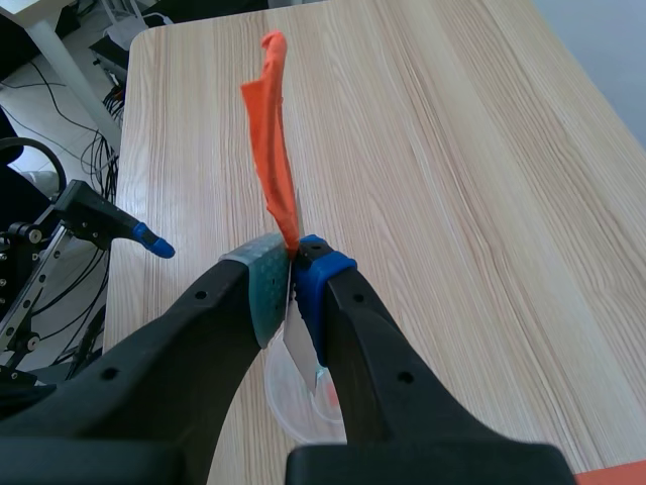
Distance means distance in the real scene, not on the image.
how far away is the point at (341, 59) from the point at (159, 232)
A rough figure will do. Reply in plain English.
Approximately 34 centimeters.

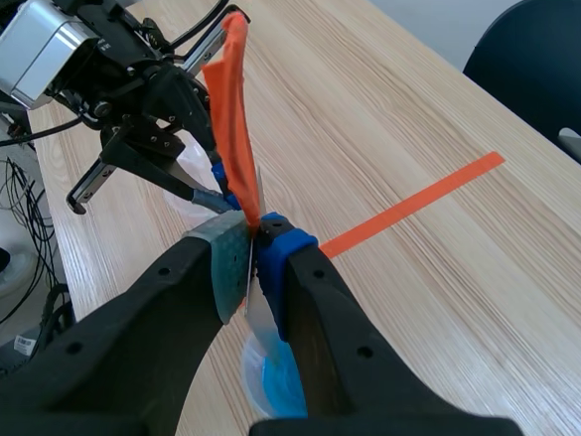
how far away is the point at (424, 309) from the point at (402, 325)
A rough figure will do. Reply in plain English.
Approximately 3 centimeters.

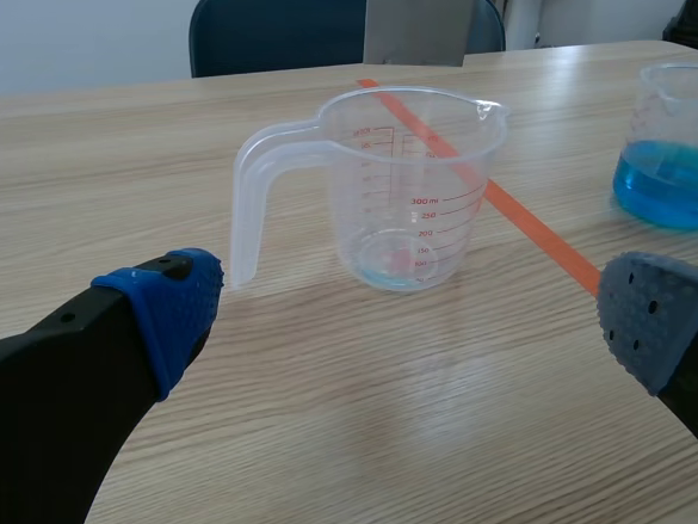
how far away is the point at (542, 131) from the point at (658, 515)
A rough figure will do. Reply in plain English.
Approximately 36 centimeters.

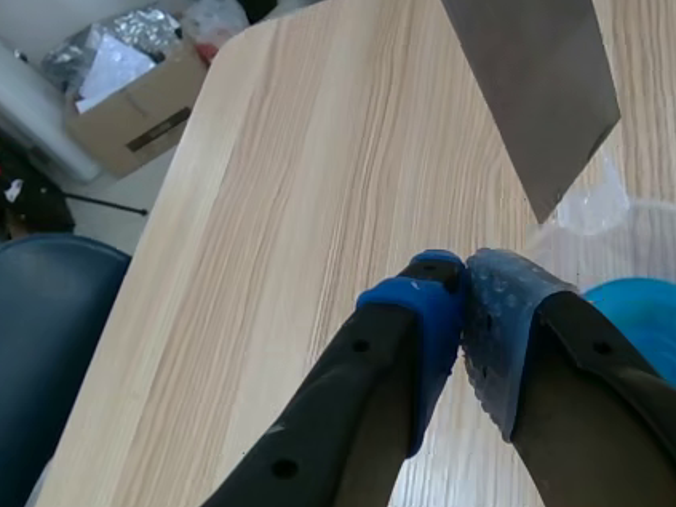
how far away is the point at (320, 227) from the point at (95, 187)
A rough figure will do. Reply in plain English.
Approximately 194 centimeters.

